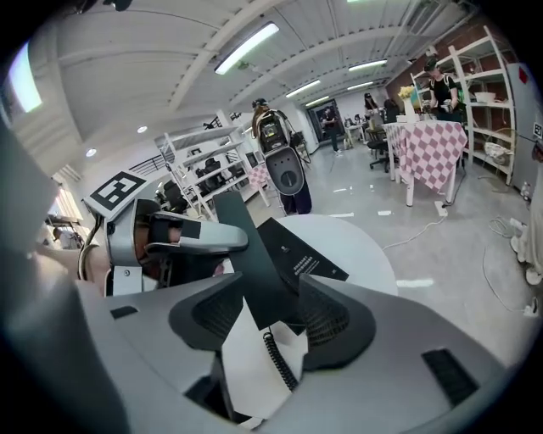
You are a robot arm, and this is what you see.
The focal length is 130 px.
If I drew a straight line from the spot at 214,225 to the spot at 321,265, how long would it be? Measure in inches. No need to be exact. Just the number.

7

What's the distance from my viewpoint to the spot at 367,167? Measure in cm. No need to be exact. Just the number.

208

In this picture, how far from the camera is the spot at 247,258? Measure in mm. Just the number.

135

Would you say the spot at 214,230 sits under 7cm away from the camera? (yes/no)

no

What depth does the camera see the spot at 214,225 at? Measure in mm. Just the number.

130

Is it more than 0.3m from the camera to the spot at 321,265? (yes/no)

no

